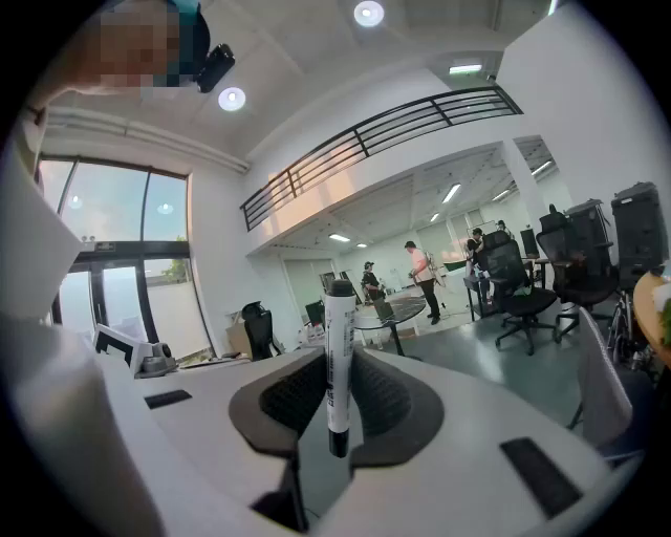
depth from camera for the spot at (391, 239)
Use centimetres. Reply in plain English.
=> From where the picture was taken, the spot at (391, 239) is about 690.9 cm away.
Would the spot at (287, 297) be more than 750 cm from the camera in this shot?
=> No.
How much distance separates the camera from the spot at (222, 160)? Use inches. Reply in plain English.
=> The camera is separated from the spot at (222, 160) by 125.6 in.
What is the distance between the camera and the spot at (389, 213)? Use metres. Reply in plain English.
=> The z-distance from the camera to the spot at (389, 213) is 4.599 m.
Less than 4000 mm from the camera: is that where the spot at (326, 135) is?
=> Yes.
